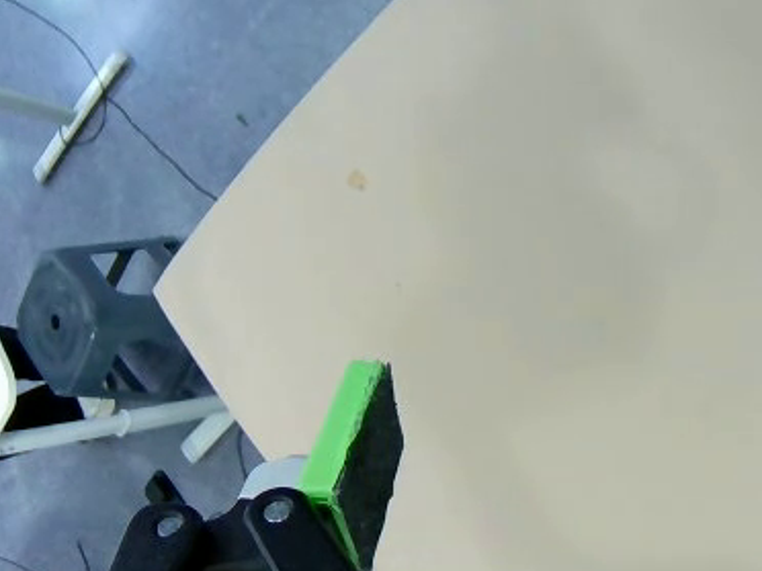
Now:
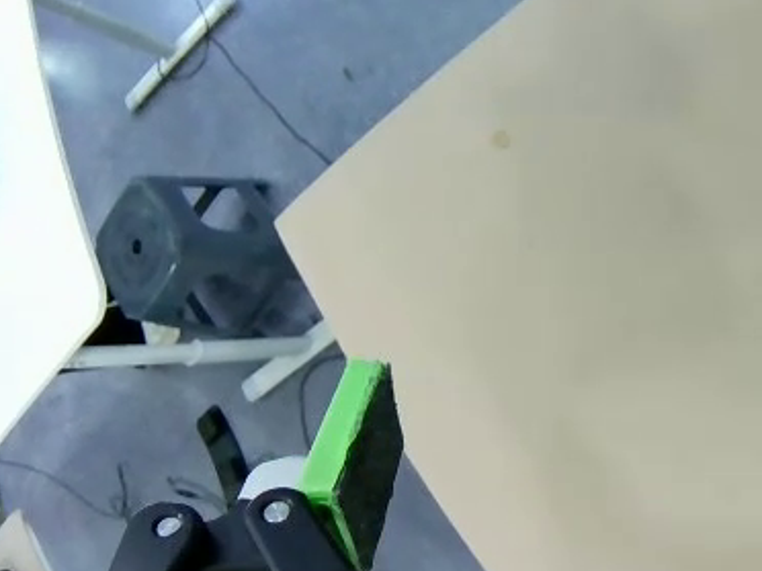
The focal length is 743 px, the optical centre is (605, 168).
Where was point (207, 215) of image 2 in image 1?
[123, 281]
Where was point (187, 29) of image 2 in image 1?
[83, 93]
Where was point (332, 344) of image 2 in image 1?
hidden
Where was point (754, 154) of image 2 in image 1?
[618, 161]
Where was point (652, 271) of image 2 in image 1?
[526, 297]
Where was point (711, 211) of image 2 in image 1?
[580, 227]
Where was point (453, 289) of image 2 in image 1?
[331, 339]
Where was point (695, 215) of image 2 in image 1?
[563, 233]
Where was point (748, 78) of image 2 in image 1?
[603, 81]
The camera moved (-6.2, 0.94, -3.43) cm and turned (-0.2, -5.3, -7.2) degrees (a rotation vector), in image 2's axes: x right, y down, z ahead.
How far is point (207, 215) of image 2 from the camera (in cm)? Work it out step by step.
Match in image 1: (123, 281)
Lens distortion: too large to triangulate
Depth by eye ≈ 183.0 cm
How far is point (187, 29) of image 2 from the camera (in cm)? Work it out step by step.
Match in image 1: (83, 93)
Lens distortion: too large to triangulate
Depth by eye ≈ 191.6 cm
